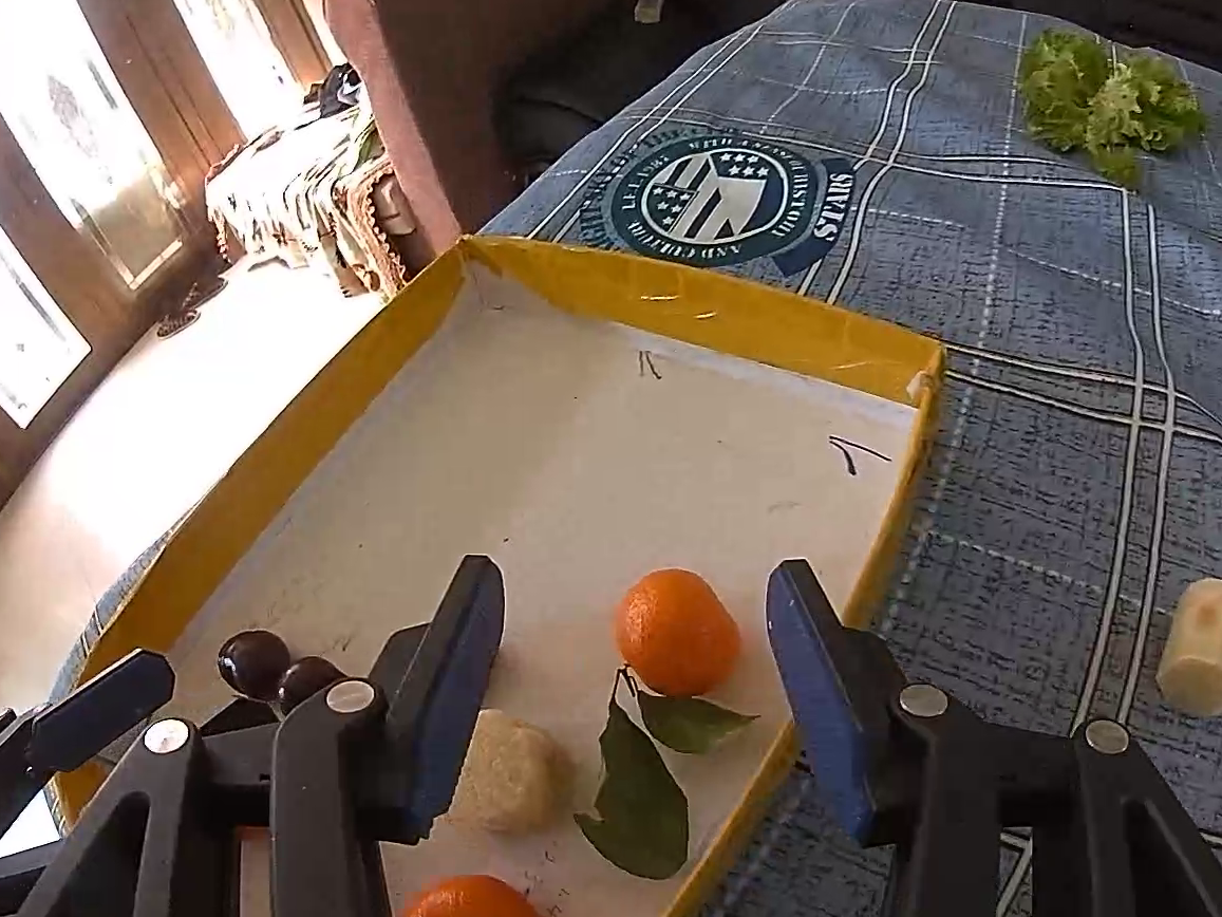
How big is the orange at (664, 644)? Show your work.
Physical span ~ 3.0 cm
Endpoints: (635, 671), (717, 598)
Span in pixels = sqrt((717 - 635)**2 + (671 - 598)**2) = 110 px
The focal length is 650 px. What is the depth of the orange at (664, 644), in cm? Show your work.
Depth = focal length * physical span / span in pixels = 650 * 3.0 / 110 = 17.7 cm
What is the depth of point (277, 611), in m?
0.23
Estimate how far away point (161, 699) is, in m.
0.14
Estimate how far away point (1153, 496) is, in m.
0.17
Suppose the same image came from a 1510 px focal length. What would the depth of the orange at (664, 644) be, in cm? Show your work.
Depth = focal length * physical span / span in pixels = 1510 * 3.0 / 110 = 41.2 cm
